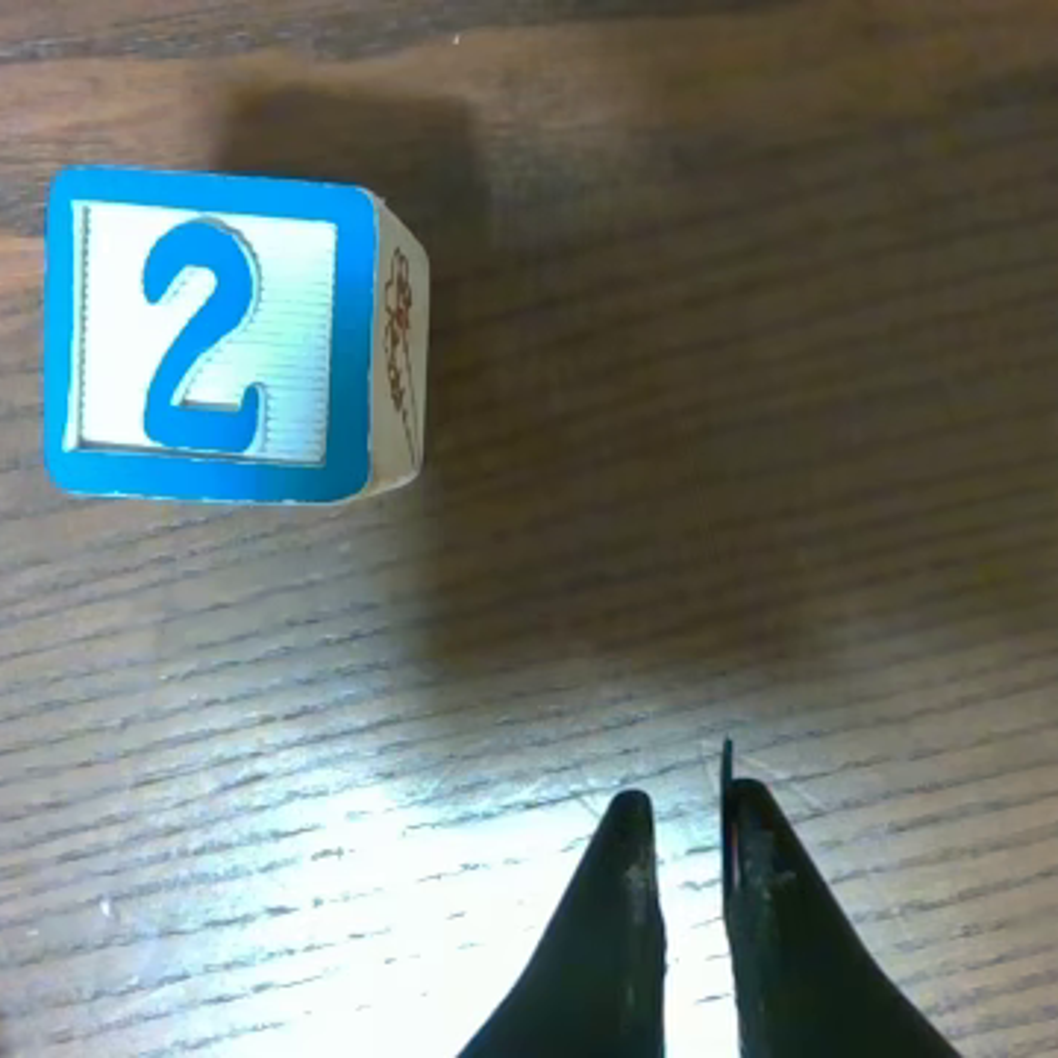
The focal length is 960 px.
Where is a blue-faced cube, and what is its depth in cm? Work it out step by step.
Location: (239, 283)
Opposite edges: (229, 501), (241, 178)
Apparent span = √((241 − 229)² + (501 − 178)²) = 323 px
Real span ≈ 3.0 cm
Distance = focal length × real span ÷ apparent span = 960 × 3.0 ÷ 323 = 8.9 cm
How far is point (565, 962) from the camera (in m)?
0.062
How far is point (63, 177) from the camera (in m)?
0.085
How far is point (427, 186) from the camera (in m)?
0.116
